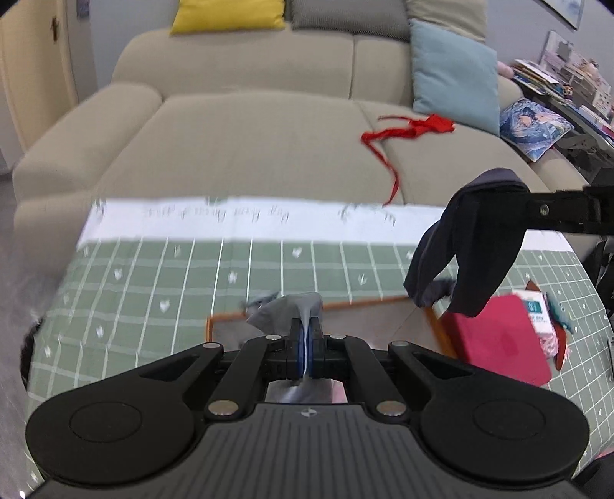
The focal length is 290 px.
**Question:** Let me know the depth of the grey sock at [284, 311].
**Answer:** 14.5cm

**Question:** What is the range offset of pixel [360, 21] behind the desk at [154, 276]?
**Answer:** 45.4cm

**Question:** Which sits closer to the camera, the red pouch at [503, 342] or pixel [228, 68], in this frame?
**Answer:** the red pouch at [503, 342]

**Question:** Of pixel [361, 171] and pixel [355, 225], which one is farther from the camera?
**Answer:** pixel [361, 171]

